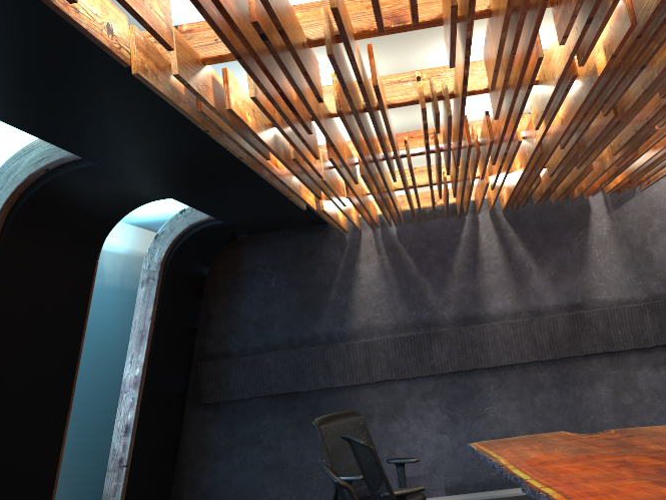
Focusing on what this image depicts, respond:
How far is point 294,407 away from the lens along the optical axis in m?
10.00

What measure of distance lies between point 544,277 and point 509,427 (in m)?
1.62

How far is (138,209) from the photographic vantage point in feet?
34.2

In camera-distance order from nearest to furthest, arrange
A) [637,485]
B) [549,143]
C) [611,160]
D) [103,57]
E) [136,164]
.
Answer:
[103,57] → [637,485] → [136,164] → [549,143] → [611,160]

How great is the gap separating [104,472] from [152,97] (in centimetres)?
665

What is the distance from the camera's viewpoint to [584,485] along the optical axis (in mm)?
5368

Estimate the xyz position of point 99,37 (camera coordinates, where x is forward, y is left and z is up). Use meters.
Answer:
(2.97, 0.81, 0.73)

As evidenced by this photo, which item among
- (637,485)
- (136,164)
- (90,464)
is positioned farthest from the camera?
(90,464)

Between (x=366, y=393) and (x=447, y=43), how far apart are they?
21.8 ft

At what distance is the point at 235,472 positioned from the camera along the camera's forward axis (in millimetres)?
10029

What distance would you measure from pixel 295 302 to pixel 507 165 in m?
3.83

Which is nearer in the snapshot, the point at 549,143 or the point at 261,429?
the point at 549,143

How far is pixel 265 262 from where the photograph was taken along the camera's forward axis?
400 inches

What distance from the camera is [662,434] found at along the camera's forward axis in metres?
6.85

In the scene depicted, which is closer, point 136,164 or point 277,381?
point 136,164

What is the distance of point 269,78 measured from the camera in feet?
12.0

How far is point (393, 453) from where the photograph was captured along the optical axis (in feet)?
32.3

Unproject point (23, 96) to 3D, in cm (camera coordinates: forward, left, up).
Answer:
(385, 139, 68)

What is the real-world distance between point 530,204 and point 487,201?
0.48 meters

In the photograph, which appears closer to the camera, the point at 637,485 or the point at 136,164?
the point at 637,485

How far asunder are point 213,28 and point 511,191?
227 inches

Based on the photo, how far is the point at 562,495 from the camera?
5.17 m

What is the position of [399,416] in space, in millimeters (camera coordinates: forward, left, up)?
(9860, -706, -1749)
